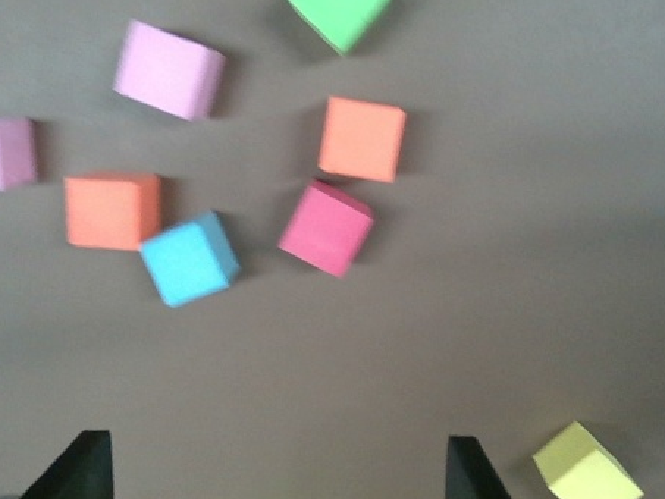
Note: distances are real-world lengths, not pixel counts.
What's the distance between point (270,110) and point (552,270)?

31.0 cm

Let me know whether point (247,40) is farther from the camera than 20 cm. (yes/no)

yes

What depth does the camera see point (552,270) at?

55.7 cm

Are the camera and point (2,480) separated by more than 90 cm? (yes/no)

no

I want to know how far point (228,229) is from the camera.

55.3 cm

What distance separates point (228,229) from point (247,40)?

17.6 cm

